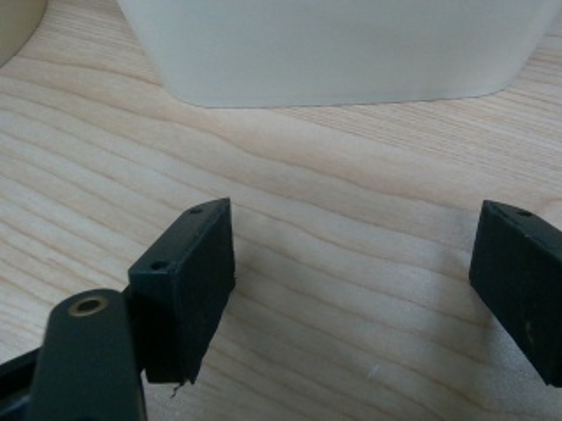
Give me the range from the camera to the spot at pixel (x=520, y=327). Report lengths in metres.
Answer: 0.071 metres.
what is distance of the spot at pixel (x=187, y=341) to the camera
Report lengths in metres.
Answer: 0.069 metres.
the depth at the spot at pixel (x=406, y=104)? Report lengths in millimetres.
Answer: 135 millimetres.
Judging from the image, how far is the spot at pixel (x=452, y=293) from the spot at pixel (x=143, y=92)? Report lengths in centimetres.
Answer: 12.8 centimetres.
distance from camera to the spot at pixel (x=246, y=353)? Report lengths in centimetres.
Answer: 9.8 centimetres.
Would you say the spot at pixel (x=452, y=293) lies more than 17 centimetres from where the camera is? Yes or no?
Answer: No.
